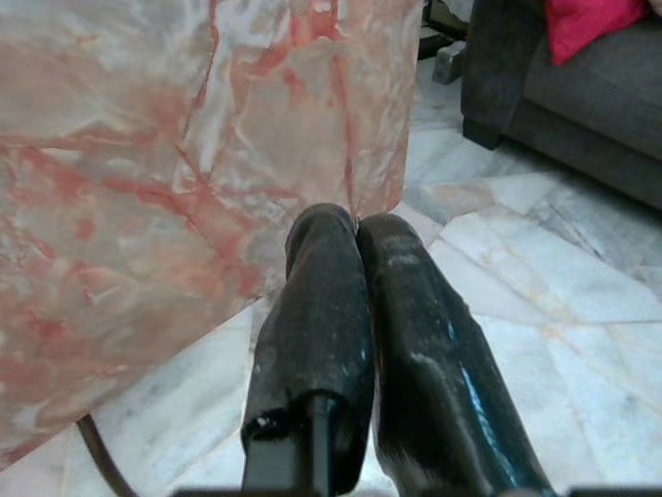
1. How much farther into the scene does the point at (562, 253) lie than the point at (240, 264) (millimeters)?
295 millimetres
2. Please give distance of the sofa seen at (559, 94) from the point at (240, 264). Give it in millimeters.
778 millimetres
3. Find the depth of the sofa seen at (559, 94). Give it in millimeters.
900 millimetres
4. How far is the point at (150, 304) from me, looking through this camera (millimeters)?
521 millimetres
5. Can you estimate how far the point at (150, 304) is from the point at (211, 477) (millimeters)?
286 millimetres
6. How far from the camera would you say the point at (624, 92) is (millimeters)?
822 millimetres
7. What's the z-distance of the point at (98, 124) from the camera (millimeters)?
371 millimetres
